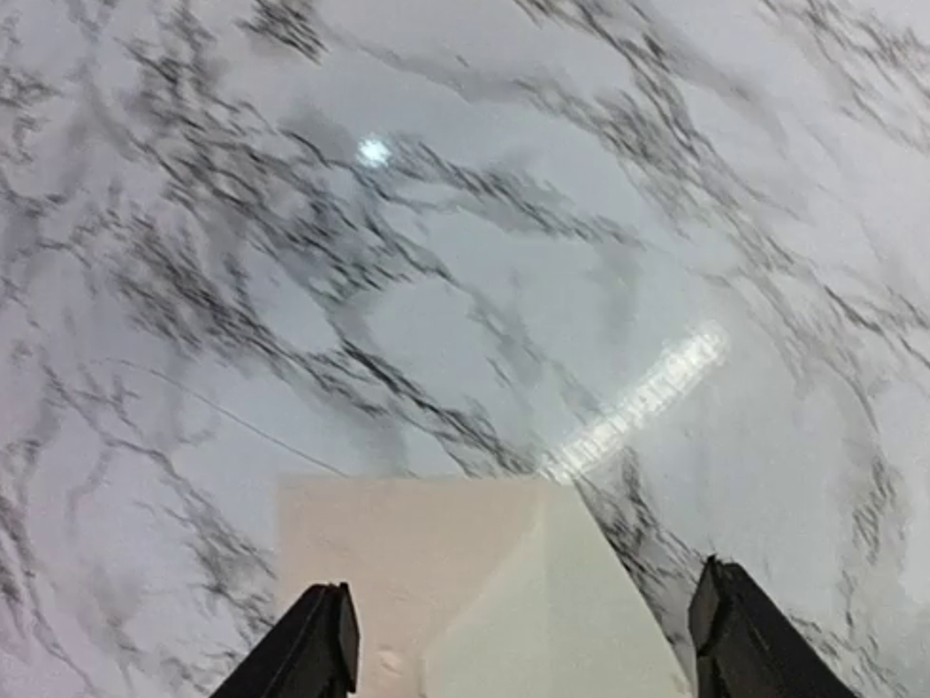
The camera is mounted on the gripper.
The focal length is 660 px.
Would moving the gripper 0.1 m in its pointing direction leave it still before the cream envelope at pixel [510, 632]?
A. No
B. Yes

A

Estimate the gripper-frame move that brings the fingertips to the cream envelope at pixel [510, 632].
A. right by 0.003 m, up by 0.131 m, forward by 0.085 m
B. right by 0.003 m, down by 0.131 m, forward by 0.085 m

B

